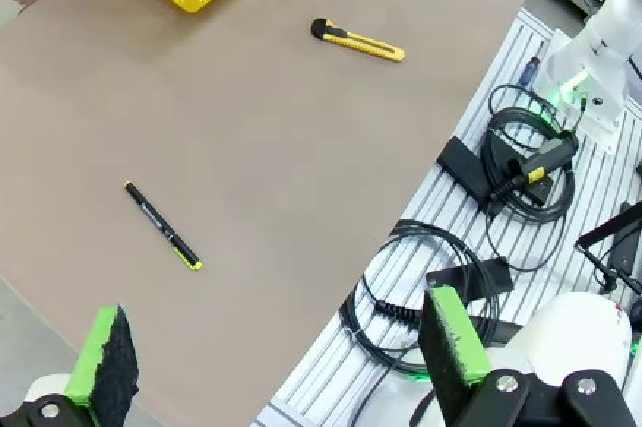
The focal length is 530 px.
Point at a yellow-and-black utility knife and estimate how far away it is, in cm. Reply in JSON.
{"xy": [322, 29], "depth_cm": 76.2}
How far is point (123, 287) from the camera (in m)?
0.571
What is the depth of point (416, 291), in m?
0.758
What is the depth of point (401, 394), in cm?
63.9
